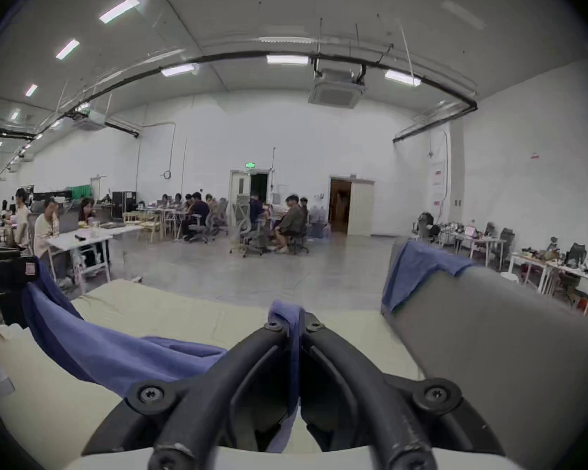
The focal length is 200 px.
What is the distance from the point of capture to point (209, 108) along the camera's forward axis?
20.517ft

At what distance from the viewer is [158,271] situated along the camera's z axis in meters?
2.607

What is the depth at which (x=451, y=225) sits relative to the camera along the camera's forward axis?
408.6cm

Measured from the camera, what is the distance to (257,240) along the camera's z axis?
13.420 feet

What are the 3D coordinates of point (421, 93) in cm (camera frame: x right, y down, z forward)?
(444.7, -482.4, 480.2)

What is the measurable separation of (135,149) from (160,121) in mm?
1723

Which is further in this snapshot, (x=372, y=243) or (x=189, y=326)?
(x=372, y=243)

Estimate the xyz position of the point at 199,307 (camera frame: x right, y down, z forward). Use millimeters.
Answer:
(-572, 445, 1081)

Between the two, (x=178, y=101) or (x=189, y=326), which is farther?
(x=178, y=101)

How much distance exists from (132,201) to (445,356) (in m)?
9.634

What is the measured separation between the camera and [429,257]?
0.707m

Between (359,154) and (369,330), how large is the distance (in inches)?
271.75

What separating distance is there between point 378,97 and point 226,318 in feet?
26.963

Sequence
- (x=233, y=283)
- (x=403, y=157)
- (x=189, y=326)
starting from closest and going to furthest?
(x=189, y=326) → (x=233, y=283) → (x=403, y=157)

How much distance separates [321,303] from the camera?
223.1cm

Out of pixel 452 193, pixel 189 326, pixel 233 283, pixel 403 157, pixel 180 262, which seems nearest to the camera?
pixel 189 326

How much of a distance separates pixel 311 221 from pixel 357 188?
2274mm

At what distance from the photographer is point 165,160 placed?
6.555 meters

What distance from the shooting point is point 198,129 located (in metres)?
6.391

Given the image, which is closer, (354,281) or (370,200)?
(354,281)

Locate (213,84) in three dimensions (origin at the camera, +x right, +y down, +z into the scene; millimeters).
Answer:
(-2618, -4853, 4910)

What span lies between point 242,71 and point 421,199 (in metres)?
8.089

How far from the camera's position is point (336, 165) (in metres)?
6.695
